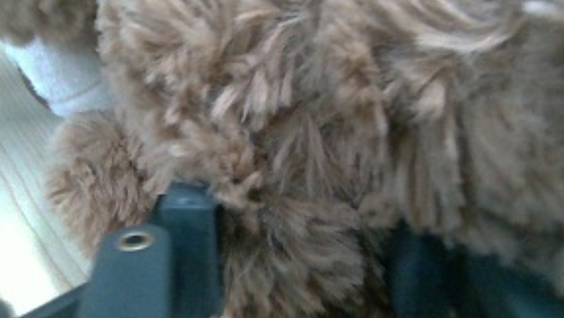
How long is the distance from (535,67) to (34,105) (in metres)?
0.23

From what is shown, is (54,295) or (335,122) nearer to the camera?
(335,122)

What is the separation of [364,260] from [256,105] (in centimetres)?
3.5

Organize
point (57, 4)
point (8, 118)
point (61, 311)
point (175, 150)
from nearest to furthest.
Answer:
1. point (61, 311)
2. point (175, 150)
3. point (57, 4)
4. point (8, 118)

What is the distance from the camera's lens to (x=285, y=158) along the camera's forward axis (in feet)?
0.26

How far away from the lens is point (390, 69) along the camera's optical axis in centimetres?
7.1

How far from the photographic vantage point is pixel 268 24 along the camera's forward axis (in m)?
0.08

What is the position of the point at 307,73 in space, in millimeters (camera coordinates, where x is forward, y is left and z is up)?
(77, -5, 15)

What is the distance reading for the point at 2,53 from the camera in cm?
26.1

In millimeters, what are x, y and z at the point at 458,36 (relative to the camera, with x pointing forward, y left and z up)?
(66, -27, 19)

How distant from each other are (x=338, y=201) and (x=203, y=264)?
27 mm

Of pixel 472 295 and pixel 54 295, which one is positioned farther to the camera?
pixel 54 295

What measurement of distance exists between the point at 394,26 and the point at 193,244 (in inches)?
1.99

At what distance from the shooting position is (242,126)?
0.268ft

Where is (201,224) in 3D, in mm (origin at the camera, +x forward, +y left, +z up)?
(77, 15, -12)

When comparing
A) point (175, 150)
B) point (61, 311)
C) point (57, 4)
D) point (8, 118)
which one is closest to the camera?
point (61, 311)

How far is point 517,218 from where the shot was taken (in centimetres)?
6.6

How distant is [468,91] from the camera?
2.62 inches

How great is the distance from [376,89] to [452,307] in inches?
1.54

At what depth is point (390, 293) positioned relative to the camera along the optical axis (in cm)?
8.1

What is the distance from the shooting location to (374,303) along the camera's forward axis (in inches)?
3.32

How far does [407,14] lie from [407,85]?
0.038 ft

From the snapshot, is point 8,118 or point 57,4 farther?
point 8,118
